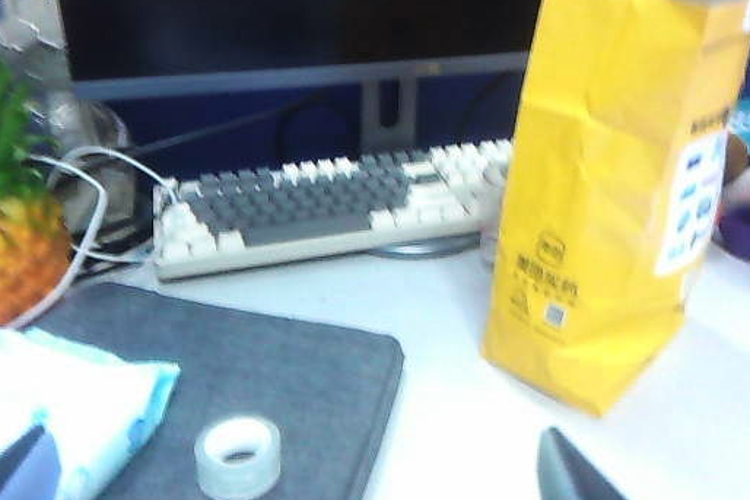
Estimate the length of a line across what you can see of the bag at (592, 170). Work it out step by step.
Real size ≈ 12.8 cm
Edges: (514, 151), (716, 201)
Apparent size = √((716 - 514)² + (201 - 151)²) = 208 px
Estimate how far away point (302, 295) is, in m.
0.571
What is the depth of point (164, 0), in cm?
53.0
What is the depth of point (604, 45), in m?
0.361
